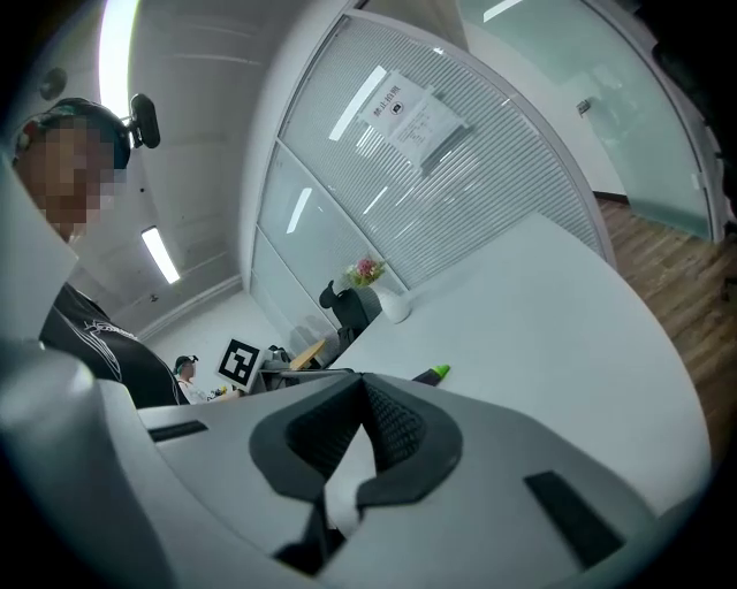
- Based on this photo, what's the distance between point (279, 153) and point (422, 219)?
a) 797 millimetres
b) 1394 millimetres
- b)
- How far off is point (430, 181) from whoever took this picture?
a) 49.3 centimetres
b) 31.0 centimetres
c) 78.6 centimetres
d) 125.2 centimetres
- c)
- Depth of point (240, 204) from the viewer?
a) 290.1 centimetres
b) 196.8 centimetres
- b)
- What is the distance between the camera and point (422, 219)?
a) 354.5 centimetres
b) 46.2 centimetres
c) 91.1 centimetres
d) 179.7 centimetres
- c)
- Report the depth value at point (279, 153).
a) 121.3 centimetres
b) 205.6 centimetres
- a)
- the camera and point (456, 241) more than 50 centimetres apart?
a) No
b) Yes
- b)
